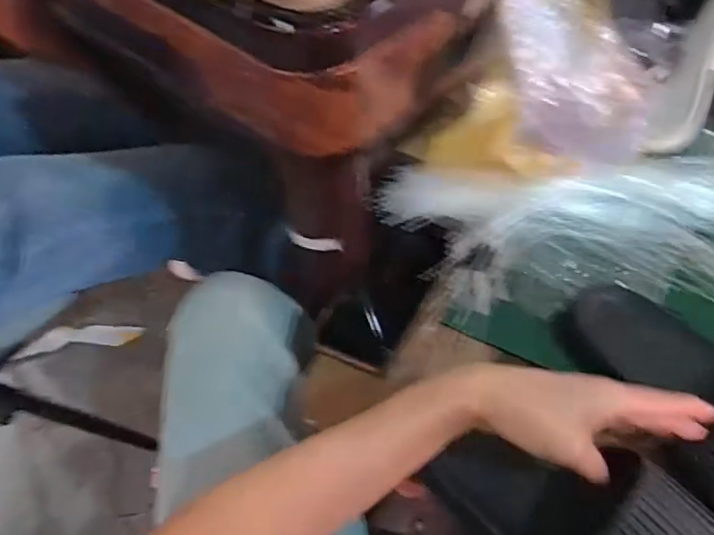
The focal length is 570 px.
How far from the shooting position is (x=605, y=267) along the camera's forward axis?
51.0cm

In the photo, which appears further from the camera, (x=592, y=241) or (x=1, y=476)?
(x=1, y=476)

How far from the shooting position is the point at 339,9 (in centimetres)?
34.0

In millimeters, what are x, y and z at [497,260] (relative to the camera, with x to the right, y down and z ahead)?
(133, -7, 513)

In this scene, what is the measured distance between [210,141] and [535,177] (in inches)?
15.50

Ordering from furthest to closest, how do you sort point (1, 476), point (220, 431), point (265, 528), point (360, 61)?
point (1, 476)
point (220, 431)
point (360, 61)
point (265, 528)

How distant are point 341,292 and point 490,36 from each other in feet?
0.870

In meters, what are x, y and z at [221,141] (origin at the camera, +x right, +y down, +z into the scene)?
(-0.157, -0.152, 0.708)

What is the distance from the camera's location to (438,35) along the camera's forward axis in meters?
0.408

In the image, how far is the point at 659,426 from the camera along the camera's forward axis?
1.217 feet

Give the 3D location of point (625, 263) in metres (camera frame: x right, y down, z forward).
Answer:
(0.258, -0.004, 0.512)

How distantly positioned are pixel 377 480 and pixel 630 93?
0.324 meters

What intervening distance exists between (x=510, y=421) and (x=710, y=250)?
13.46 inches

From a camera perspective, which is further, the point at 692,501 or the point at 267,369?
the point at 267,369

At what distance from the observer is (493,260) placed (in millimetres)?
512

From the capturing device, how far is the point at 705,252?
0.515 meters

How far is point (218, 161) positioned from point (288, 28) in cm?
41.0

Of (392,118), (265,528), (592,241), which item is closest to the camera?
(265,528)

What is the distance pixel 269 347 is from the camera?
499mm

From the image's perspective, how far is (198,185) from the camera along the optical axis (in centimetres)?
71.9

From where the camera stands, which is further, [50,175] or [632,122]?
[50,175]

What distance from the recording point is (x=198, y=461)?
462mm

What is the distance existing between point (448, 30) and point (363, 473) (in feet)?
1.030
